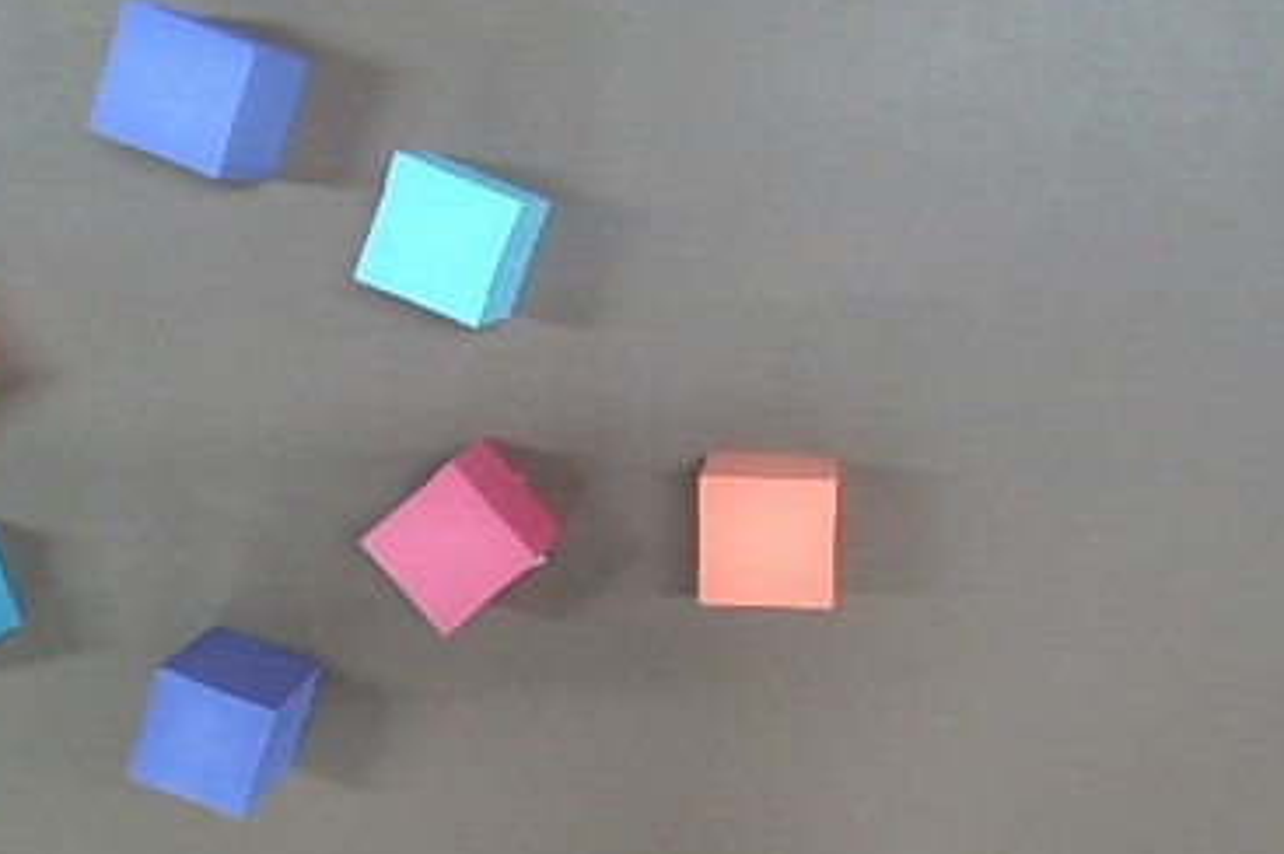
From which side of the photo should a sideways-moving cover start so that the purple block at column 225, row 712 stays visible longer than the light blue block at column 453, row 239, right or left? right
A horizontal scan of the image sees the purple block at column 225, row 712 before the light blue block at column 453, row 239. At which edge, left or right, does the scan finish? right
